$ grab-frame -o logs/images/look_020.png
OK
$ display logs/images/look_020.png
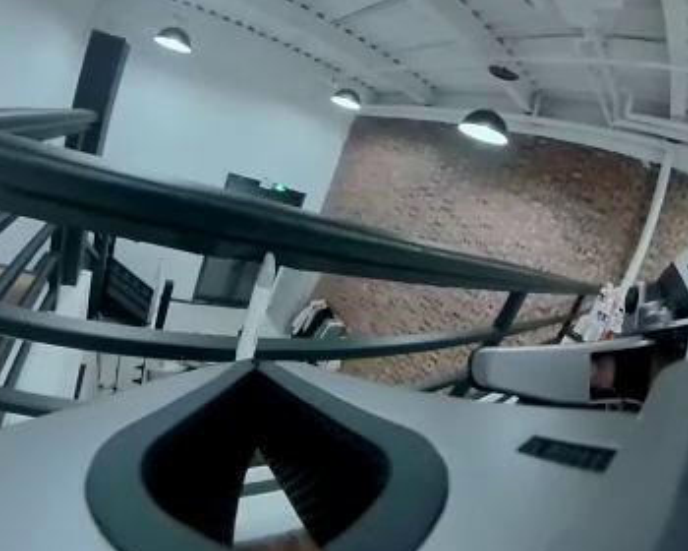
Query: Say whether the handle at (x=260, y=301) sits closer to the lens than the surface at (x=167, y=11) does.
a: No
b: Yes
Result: b
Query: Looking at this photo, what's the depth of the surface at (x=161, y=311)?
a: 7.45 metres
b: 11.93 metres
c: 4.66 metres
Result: c
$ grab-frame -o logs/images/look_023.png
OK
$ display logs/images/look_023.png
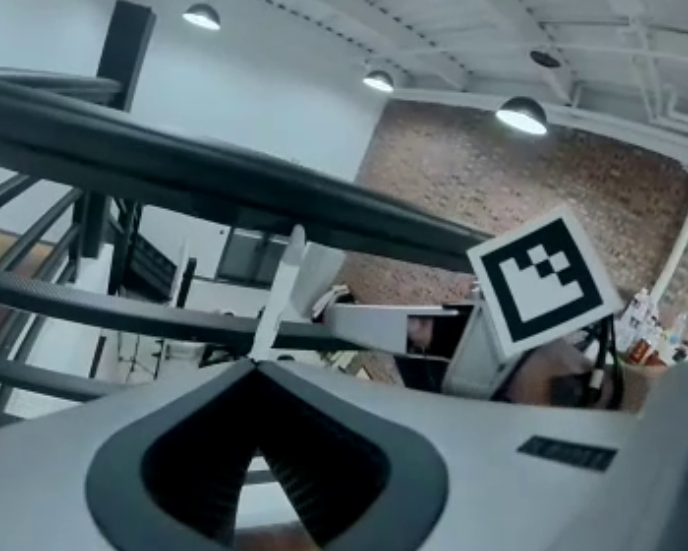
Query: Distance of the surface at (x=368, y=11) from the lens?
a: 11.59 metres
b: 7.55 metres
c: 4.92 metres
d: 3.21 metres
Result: d
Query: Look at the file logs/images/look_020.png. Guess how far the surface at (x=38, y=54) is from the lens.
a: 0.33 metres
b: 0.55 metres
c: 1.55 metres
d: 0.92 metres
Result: c
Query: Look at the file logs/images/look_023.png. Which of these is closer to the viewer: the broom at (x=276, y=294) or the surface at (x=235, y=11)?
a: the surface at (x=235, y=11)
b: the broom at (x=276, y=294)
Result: b
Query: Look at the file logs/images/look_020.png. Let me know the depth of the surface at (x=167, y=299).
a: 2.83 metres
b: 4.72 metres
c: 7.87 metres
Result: b
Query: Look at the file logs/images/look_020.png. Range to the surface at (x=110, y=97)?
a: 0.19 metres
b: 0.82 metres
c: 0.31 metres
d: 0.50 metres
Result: b
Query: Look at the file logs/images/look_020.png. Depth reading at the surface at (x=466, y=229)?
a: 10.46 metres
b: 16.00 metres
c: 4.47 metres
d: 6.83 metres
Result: c
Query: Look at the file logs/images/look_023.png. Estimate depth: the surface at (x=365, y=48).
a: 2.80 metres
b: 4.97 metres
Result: b
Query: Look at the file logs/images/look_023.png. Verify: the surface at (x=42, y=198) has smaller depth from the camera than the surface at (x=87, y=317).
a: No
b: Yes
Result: a
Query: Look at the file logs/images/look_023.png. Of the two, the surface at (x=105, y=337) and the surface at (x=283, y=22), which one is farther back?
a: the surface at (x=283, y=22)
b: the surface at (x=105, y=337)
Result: a
